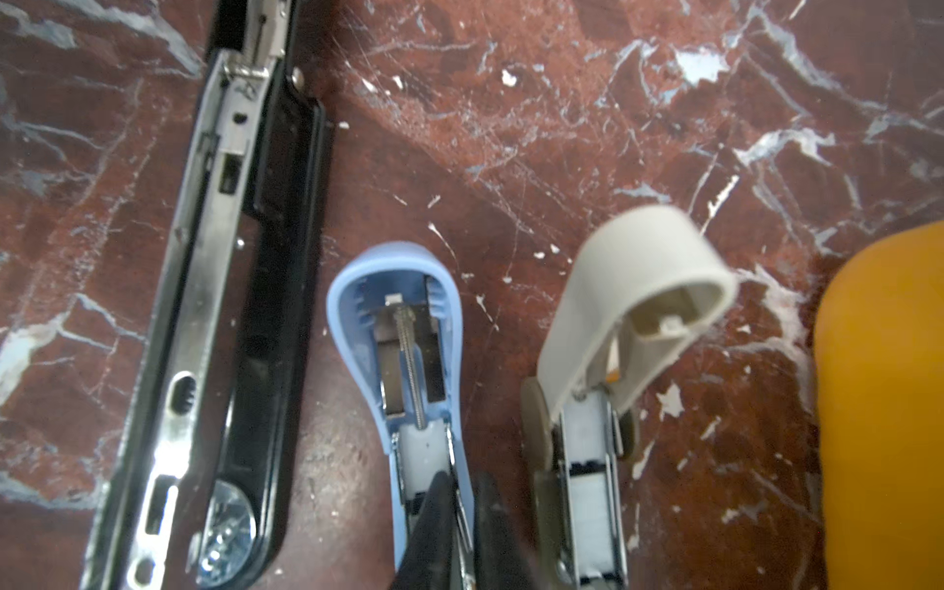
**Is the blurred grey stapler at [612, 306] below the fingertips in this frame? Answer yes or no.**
No.

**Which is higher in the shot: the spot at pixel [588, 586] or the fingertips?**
The fingertips.

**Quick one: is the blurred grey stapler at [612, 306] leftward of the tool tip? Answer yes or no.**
No.

